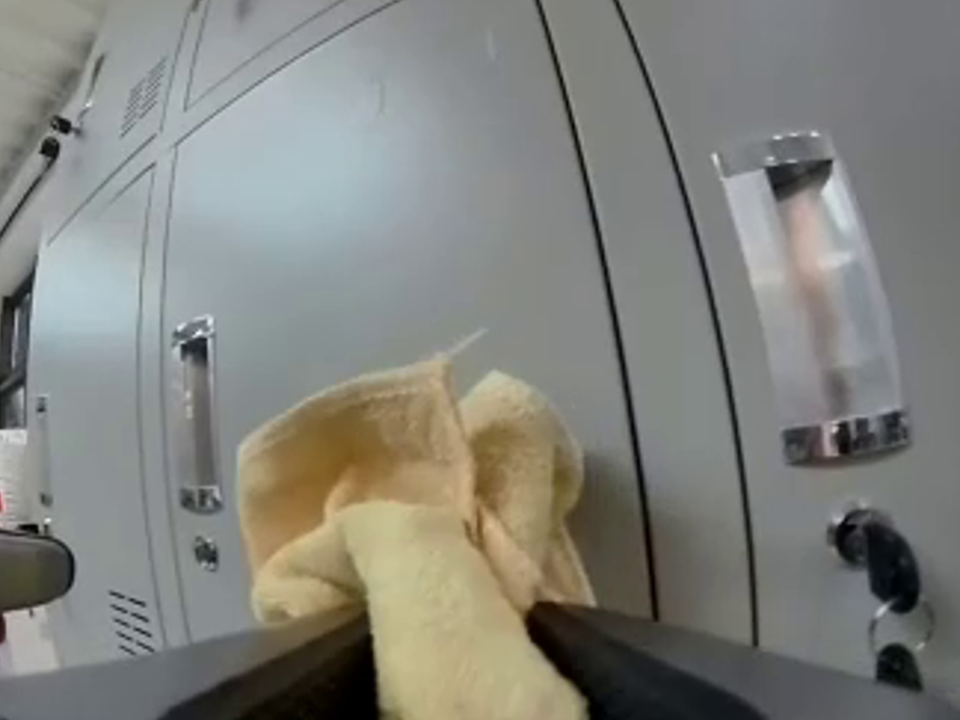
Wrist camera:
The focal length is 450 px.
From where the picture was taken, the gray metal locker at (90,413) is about 29 cm away.
